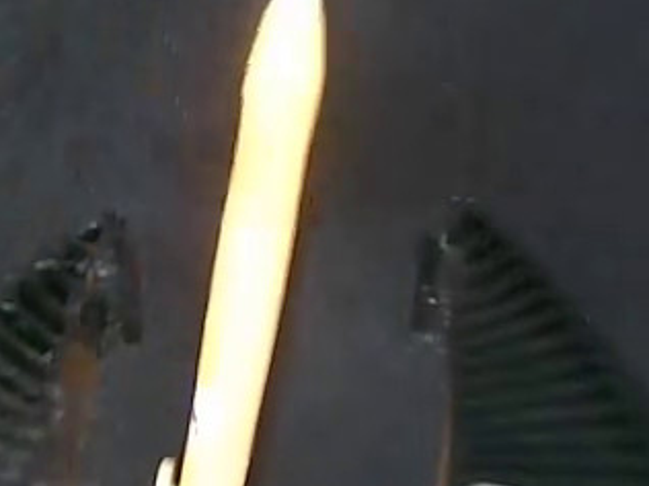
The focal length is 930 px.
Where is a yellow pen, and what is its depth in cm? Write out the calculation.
Pixel: (270, 109)
Opposite edges: (211, 291), (281, 305)
Size in pixels = √((281 - 211)² + (305 - 291)²) = 71 px
Real size ≈ 1.1 cm
Depth = focal length × real size / size in pixels = 930 × 1.1 / 71 = 14.4 cm
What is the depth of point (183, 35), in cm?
13.8
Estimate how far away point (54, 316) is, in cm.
10.7
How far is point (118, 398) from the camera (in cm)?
15.7
